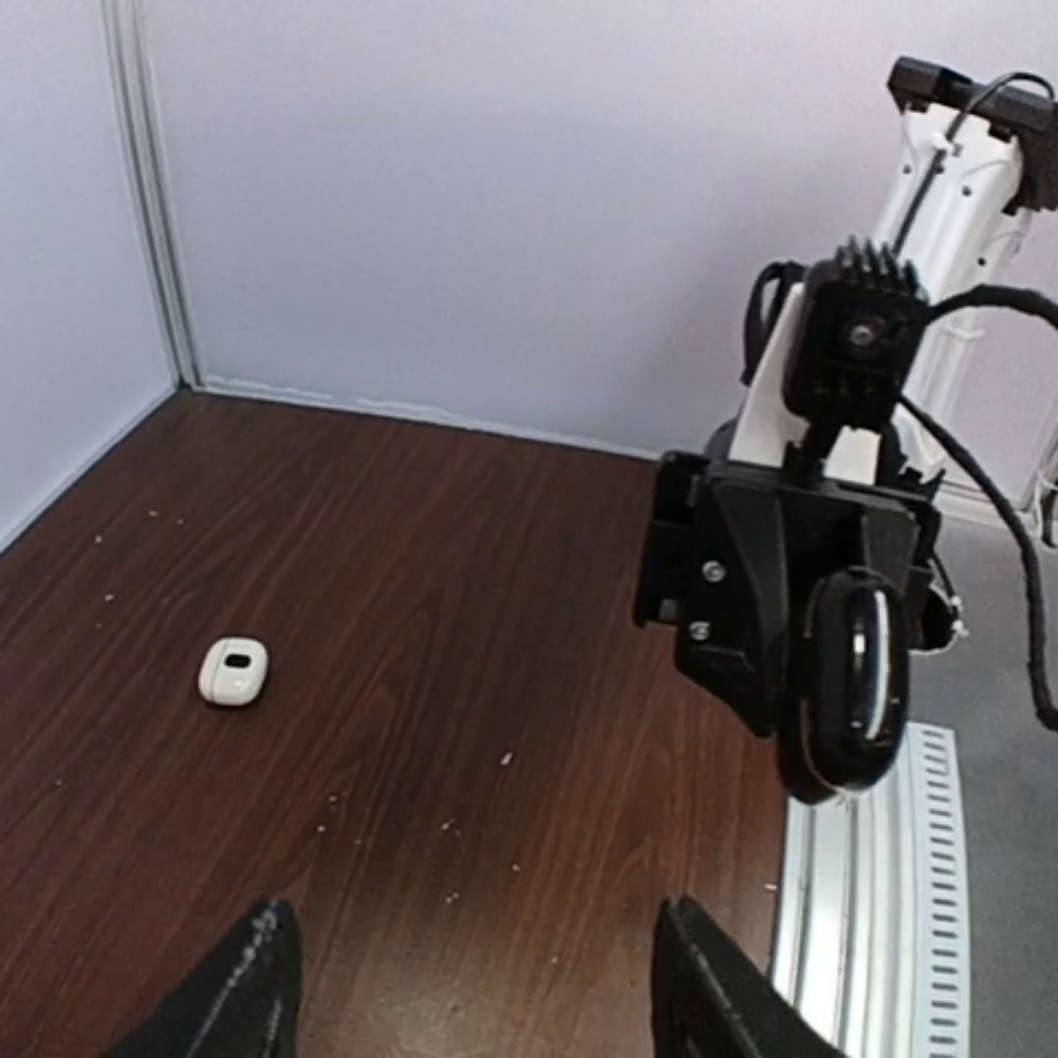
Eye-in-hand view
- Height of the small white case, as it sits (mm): 24
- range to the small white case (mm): 488
